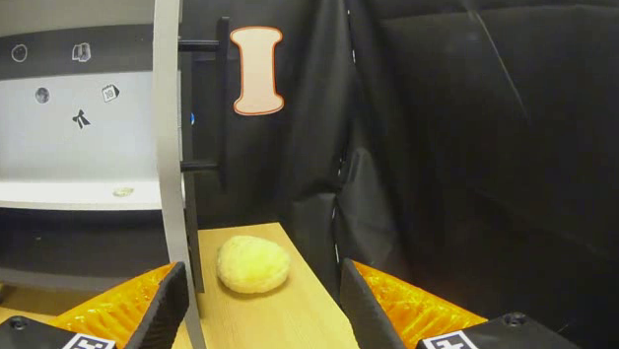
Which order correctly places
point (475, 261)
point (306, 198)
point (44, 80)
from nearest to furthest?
point (44, 80)
point (475, 261)
point (306, 198)

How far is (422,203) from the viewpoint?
78.3cm

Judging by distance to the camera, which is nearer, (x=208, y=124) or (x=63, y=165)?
(x=63, y=165)

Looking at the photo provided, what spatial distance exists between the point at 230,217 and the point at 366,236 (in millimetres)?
469

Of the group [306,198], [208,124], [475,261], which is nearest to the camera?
[475,261]

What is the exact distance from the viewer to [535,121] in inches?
16.09

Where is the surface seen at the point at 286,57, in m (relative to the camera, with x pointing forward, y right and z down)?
(0.924, -0.066, -0.413)

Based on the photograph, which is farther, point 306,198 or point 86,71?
point 306,198

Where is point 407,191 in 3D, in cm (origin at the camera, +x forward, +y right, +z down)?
(84.9, 27.2, 5.9)

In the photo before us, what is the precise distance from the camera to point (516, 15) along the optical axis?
0.374 metres

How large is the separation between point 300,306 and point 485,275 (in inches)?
16.32

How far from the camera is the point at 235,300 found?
678mm

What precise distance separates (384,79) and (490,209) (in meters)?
0.494

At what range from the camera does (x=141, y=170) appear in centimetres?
60.9

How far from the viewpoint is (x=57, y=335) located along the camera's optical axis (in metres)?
0.060

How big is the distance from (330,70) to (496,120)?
24.91 inches

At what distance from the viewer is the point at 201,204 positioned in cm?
97.7

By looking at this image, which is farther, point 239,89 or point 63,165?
point 239,89

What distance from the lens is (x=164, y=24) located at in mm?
152

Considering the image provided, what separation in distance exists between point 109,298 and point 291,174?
38.98 inches

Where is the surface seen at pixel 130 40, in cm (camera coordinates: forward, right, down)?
(50.6, -35.5, -29.9)

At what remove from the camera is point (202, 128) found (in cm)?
87.3

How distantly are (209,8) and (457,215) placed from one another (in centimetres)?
89.7
